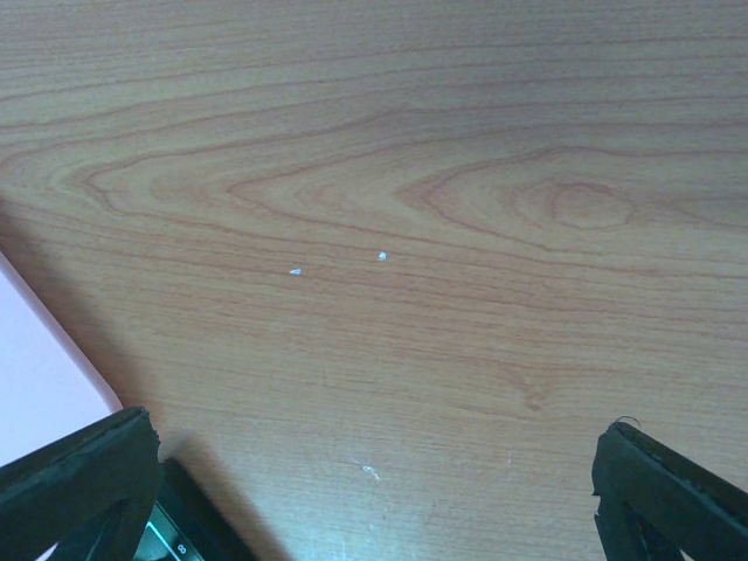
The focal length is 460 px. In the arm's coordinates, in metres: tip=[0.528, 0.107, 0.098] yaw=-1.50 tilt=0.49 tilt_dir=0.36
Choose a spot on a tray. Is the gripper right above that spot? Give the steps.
Tray: at (35, 364)
Going straight down, the gripper lands at: (412, 371)
Offset right in the picture ~ -0.166 m
Offset up in the picture ~ -0.003 m
Picture right, in the arm's axes = (cos(yaw), sin(yaw)) = (cos(-1.50), sin(-1.50)) = (0.071, -0.997)
Picture up, in the arm's axes = (-sin(yaw), cos(yaw)) = (0.997, 0.071)
Move = offset right * picture right + offset up * picture up = -0.166 * (0.071, -0.997) + (-0.003) * (0.997, 0.071) = (-0.015, 0.165) m
Target = tip + move = (0.528, 0.107) + (-0.015, 0.165) = (0.513, 0.272) m
Distance to move = sqrt((-0.015)**2 + 0.165**2) = 0.166 m
Lined up (within 0.02 m)? 0.166 >= 0.02, so no
